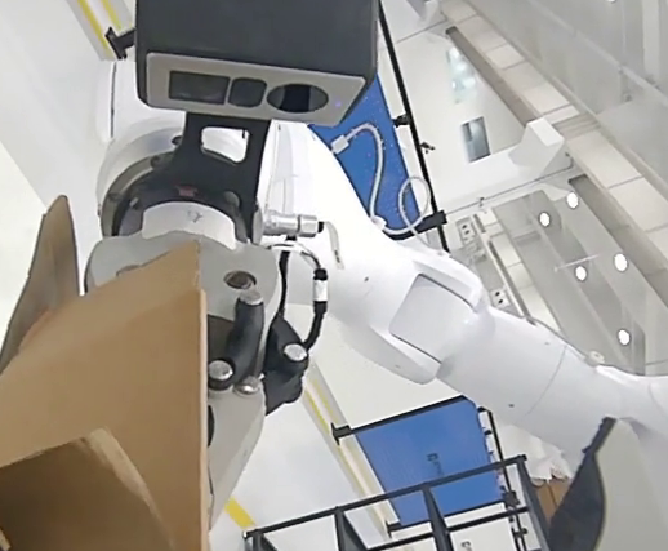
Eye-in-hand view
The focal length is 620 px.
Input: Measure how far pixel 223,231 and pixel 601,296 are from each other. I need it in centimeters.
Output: ~617.0 cm
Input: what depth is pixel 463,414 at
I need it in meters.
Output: Around 3.766 m.
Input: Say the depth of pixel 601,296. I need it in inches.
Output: Roughly 231.9 in from the viewpoint.
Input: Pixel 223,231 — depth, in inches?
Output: 9.8 in, roughly.
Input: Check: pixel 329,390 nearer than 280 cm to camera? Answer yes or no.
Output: No
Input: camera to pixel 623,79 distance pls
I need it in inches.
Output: 214.8 in or so.
